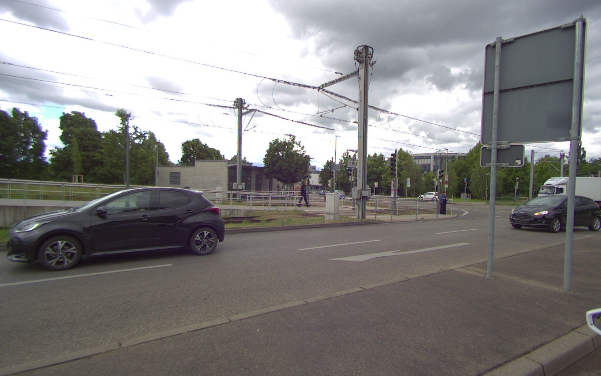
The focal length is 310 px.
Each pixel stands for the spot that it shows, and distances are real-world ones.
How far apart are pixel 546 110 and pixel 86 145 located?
40893 millimetres

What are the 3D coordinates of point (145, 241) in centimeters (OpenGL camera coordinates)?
(-319, -99, -623)

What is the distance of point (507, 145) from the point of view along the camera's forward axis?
489 centimetres

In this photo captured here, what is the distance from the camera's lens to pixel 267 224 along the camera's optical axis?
11.1 metres

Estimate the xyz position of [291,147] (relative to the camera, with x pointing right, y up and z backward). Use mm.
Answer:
(-1399, 5060, -38239)

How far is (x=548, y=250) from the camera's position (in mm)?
7063

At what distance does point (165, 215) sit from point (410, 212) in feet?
53.5

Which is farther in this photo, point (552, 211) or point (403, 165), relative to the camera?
point (403, 165)

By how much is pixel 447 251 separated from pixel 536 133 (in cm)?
367

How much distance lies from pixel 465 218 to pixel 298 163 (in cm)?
2117

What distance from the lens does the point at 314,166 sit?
94.7 ft

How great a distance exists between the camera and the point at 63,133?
34803 millimetres

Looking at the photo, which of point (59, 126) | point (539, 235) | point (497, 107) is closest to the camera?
point (497, 107)

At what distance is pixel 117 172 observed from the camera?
36.0m

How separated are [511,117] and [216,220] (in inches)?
233

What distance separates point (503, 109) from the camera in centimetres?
493

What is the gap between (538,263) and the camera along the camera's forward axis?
5.90 metres

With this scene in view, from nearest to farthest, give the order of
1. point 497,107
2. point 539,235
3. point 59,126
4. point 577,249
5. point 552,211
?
point 497,107
point 577,249
point 539,235
point 552,211
point 59,126

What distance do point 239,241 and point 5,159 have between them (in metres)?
36.7

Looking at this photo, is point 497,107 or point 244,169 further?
point 244,169

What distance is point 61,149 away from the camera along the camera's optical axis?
33.4m

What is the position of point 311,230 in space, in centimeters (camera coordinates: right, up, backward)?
(31, -134, -1060)
